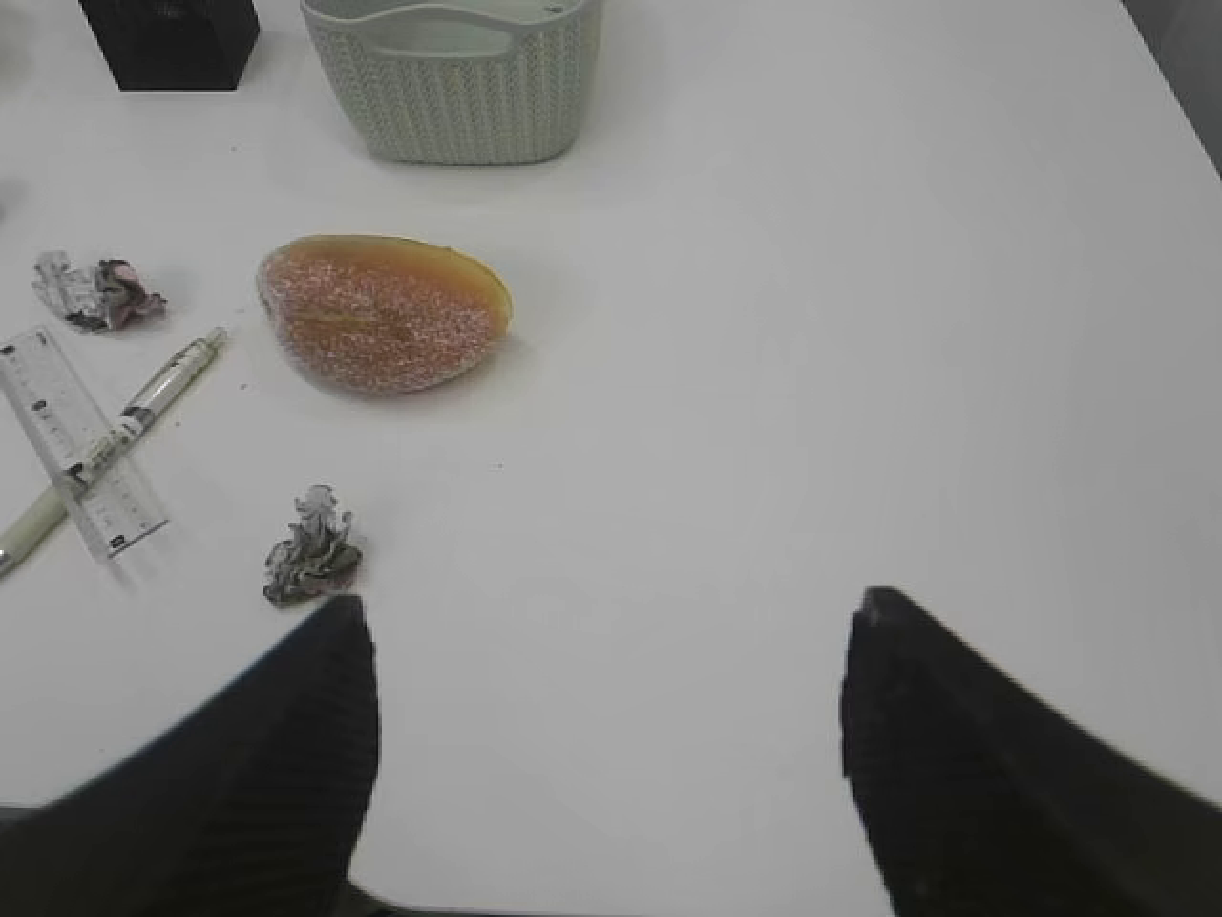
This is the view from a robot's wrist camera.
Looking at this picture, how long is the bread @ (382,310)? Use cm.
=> 10.5 cm, roughly.
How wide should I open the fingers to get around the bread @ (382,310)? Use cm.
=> 7.0 cm or so.
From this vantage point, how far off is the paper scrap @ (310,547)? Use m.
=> Maybe 0.359 m.
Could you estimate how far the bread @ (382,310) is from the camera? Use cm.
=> About 39.0 cm.
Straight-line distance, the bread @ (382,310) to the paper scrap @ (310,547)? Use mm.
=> About 101 mm.
